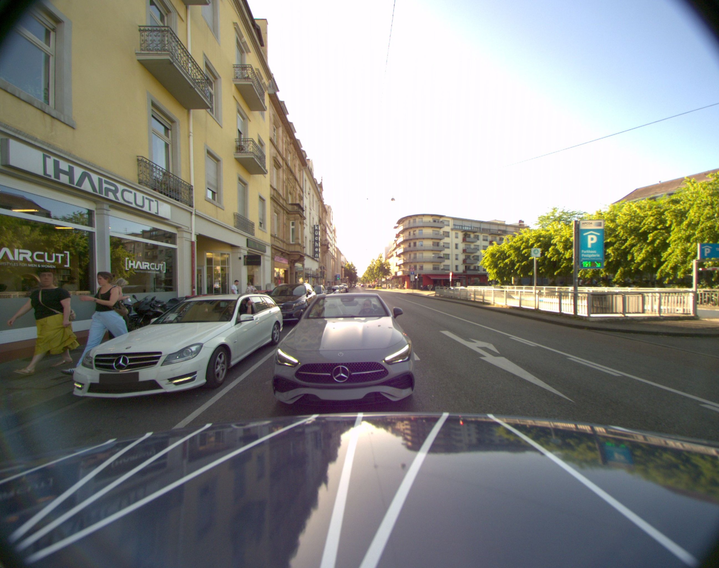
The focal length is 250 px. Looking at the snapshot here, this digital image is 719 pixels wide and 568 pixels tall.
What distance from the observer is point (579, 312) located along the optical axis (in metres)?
10.0

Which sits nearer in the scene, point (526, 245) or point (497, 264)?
point (526, 245)

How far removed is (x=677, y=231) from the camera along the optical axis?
14822mm

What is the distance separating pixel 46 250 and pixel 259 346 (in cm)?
1083

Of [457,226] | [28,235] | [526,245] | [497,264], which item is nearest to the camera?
[28,235]

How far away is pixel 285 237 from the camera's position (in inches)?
886

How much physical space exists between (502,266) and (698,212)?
17.6 metres

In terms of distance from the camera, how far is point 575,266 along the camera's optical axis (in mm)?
10317

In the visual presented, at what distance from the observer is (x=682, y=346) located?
6.67 m

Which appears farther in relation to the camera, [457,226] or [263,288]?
[457,226]

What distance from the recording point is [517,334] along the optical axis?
27.2ft

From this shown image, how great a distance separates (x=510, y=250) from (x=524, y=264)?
3.17 metres

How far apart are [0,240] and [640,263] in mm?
33088

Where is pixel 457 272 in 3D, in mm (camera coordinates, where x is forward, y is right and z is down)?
(63412, 24277, -3510)

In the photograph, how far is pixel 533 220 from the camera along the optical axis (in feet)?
146

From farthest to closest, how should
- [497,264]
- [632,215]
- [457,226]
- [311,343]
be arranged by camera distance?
[457,226], [497,264], [632,215], [311,343]

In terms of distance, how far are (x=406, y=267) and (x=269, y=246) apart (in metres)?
49.7

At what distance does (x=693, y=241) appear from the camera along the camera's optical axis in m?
14.6

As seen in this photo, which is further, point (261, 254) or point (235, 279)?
point (261, 254)

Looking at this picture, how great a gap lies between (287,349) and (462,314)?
11802mm

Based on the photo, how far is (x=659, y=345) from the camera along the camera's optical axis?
22.5 feet

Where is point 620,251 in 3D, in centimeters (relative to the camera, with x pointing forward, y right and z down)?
(1914, 1965, -270)

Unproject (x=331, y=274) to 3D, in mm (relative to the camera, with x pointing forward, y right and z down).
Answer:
(61443, -7089, -2918)
